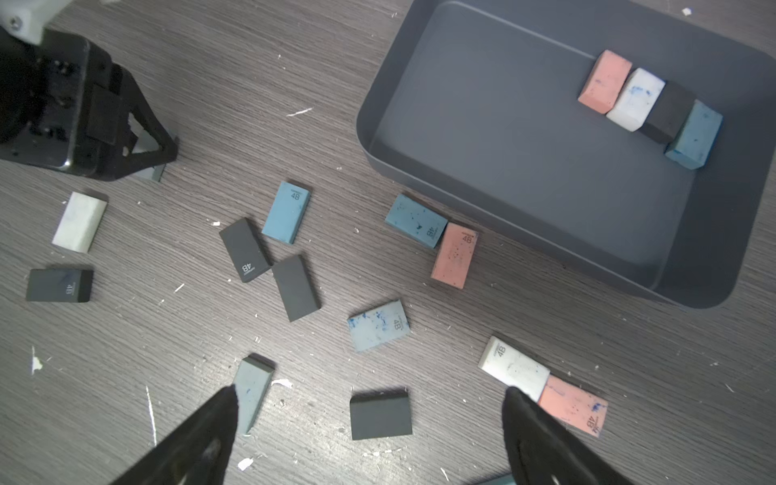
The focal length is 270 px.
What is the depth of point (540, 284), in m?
0.215
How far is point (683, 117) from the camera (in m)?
0.213
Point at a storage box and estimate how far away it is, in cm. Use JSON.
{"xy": [364, 126], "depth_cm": 21.3}
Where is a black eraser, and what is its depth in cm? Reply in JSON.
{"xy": [380, 413], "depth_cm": 19.9}
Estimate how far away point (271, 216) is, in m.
0.222
